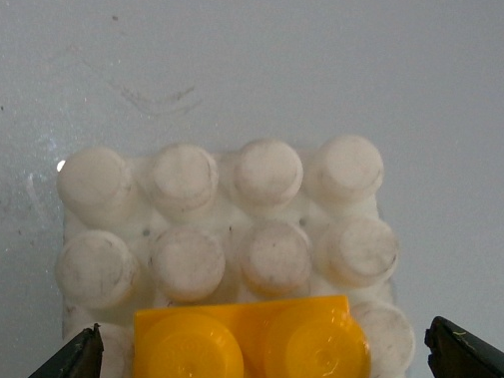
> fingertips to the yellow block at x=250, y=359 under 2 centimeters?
yep
